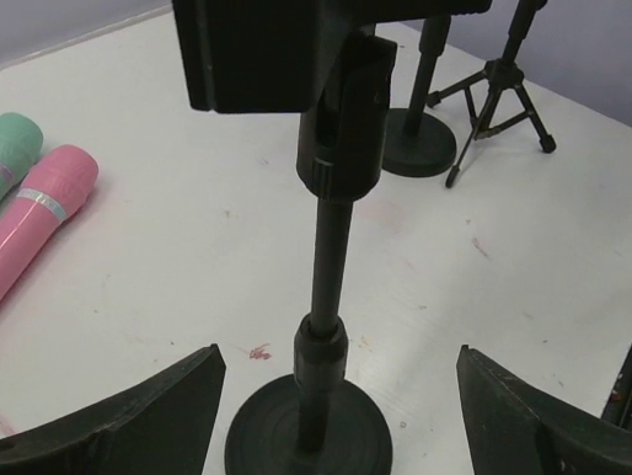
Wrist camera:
(1) Figure out the distance from the fingertips to the pink microphone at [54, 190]. (in m) A rough figure will do. Number only.
Solution: 0.35
(2) Determine whether the stand at [309, 443] is within 0.3 m of the end-effector fingertips. Answer yes or no.
Solution: Yes
